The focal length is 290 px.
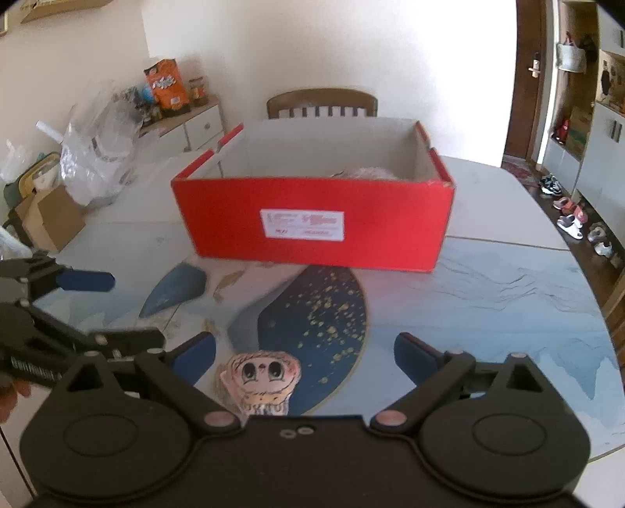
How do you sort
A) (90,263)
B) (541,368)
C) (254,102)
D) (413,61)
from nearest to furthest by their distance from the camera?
(541,368)
(90,263)
(413,61)
(254,102)

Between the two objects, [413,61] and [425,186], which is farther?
[413,61]

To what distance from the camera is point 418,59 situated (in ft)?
2.788

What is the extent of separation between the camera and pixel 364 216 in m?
0.256

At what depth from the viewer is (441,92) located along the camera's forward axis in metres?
0.920

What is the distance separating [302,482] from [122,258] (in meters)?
0.425

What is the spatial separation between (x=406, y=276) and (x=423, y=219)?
75 millimetres

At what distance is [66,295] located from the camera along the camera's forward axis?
0.318 m

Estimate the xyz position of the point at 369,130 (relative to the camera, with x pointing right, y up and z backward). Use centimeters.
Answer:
(9.2, 20.2, -38.8)

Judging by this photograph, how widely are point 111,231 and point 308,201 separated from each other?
38.1cm

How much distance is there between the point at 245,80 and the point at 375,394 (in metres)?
1.277

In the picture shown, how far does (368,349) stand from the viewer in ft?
0.782

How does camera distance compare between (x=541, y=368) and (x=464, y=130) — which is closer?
(x=541, y=368)

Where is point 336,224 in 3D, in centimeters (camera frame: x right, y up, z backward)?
(2.8, 4.0, -27.1)

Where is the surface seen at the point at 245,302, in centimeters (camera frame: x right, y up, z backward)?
(-6.2, -3.6, -29.0)

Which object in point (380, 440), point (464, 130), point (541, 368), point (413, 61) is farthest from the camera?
point (464, 130)

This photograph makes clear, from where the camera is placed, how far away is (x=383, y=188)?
231 mm

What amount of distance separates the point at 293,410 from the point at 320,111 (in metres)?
1.170

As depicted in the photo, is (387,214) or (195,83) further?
(195,83)

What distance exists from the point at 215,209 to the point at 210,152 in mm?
104

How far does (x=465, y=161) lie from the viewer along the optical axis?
1.663ft

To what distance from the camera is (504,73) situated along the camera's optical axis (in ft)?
2.514

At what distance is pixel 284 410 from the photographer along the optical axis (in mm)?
192
